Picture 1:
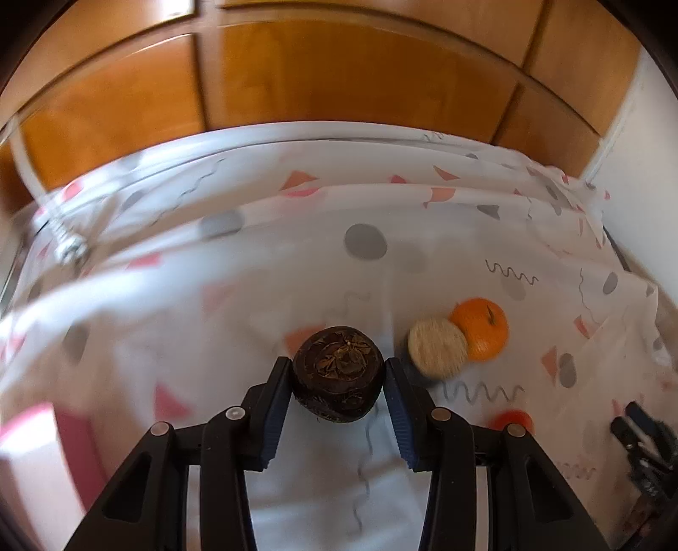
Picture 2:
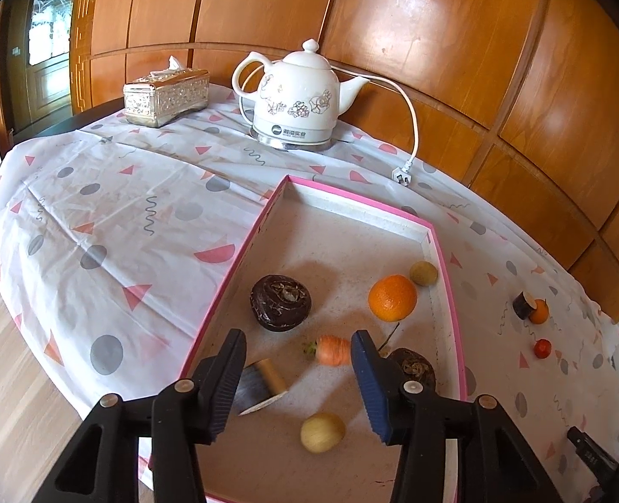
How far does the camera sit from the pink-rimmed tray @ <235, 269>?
18.8 cm
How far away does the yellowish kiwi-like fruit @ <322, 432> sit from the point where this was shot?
12.2 cm
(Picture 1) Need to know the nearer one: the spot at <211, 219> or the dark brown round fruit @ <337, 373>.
The dark brown round fruit @ <337, 373>
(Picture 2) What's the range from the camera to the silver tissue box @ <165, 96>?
39.0 cm
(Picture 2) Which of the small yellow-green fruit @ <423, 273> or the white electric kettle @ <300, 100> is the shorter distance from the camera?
The small yellow-green fruit
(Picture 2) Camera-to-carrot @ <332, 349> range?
16.5 cm
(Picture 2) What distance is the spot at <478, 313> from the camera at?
26.0 cm
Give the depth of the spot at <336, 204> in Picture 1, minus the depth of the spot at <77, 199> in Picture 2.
-6.3 cm
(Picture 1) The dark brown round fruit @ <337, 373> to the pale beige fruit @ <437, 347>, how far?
5.5 cm
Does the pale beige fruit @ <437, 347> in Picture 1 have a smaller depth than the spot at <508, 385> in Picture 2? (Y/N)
Y
